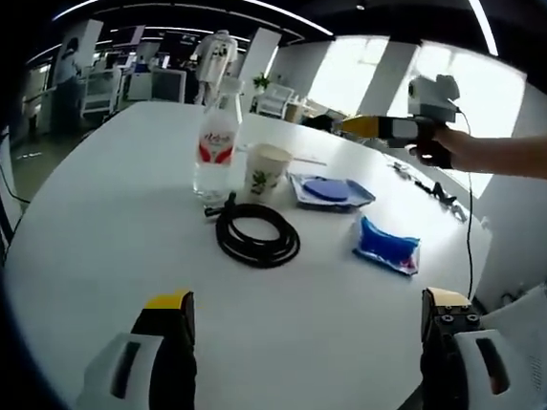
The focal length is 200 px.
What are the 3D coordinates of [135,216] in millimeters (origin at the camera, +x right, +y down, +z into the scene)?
(-185, 14, 223)

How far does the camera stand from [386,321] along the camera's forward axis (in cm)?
19.0

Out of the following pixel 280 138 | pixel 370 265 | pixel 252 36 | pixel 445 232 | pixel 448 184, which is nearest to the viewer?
pixel 370 265

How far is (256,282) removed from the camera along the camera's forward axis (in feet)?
0.68

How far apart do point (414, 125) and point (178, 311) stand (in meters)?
0.28

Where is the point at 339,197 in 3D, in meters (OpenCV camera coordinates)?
(0.139, -0.016, 0.407)

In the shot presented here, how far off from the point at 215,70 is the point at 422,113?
8.384 ft

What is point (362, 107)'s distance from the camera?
281.3cm

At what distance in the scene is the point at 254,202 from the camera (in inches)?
13.06

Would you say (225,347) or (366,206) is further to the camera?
(366,206)

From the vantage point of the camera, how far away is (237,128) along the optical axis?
0.25 meters

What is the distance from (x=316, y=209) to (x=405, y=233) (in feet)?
0.79

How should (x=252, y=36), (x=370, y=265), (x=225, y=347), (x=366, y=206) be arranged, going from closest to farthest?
(x=225, y=347)
(x=370, y=265)
(x=366, y=206)
(x=252, y=36)

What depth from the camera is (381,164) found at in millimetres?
985

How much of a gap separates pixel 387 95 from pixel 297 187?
118.54 inches

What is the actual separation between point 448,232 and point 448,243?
0.12 m

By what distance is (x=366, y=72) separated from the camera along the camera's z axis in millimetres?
2719

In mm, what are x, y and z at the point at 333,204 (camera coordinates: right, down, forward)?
(114, -2, 376)

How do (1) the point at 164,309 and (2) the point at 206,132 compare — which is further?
(2) the point at 206,132

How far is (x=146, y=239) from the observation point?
8.03 inches

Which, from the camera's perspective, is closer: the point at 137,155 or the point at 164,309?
the point at 164,309

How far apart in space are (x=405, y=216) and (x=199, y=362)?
58.6cm

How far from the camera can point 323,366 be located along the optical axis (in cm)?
13.8
